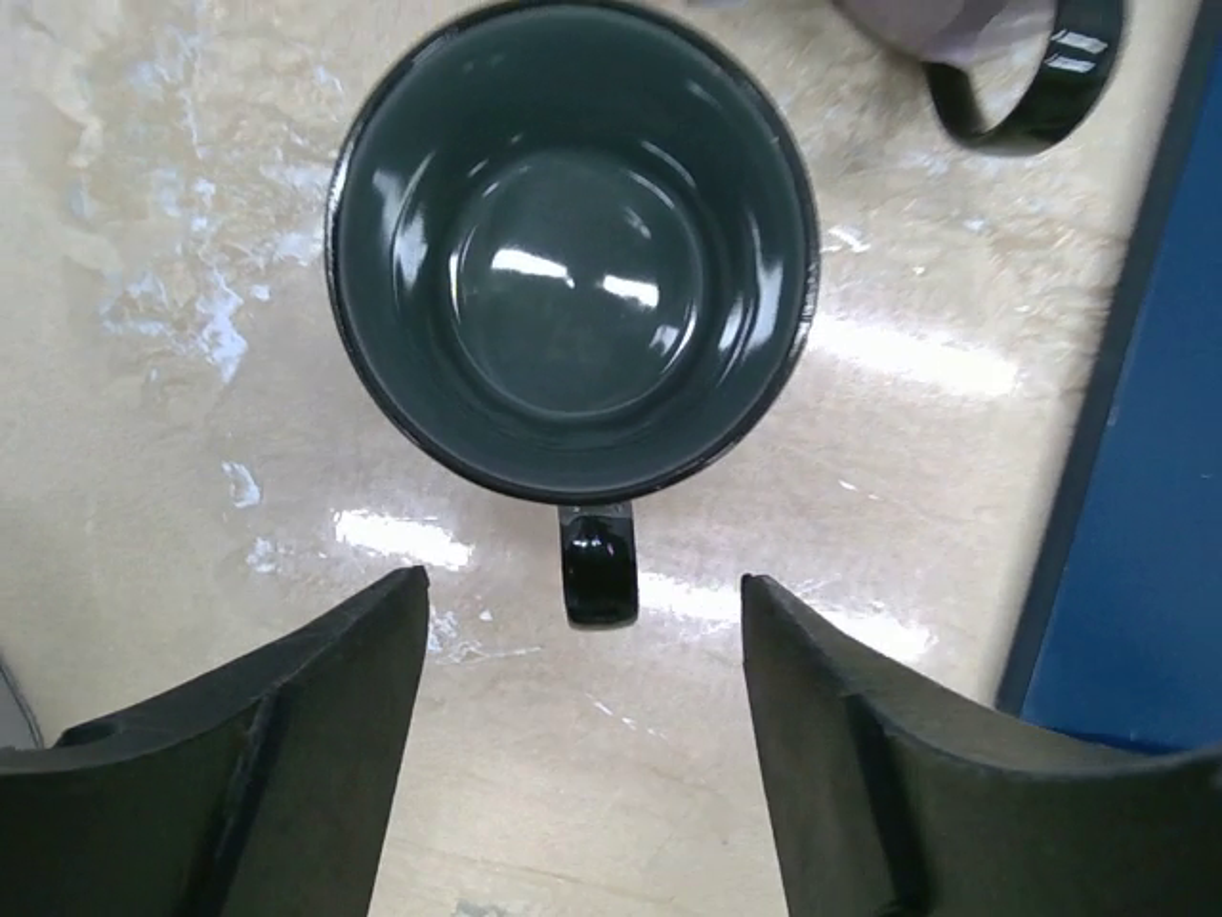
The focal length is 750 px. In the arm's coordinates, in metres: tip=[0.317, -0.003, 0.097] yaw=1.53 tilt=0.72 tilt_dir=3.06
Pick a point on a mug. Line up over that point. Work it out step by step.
Mug: pixel (944, 33)
Where the gripper would land: (582, 582)
Offset right in the picture ≈ 0.093 m
Offset up in the picture ≈ 0.129 m
Picture right, in the arm's axes = (cos(yaw), sin(yaw)) = (cos(1.53), sin(1.53)) = (0.041, 0.999)
Picture up, in the arm's axes = (-sin(yaw), cos(yaw)) = (-0.999, 0.041)
Move = offset right × picture right + offset up × picture up = 0.093 × (0.041, 0.999) + 0.129 × (-0.999, 0.041) = (-0.125, 0.098) m
New position = tip + move = (0.317, -0.003) + (-0.125, 0.098) = (0.192, 0.095) m
Distance to move = √((-0.125)² + 0.098²) = 0.159 m
Lined up before moving (within 0.02 m)? 0.159 ≥ 0.02, so no
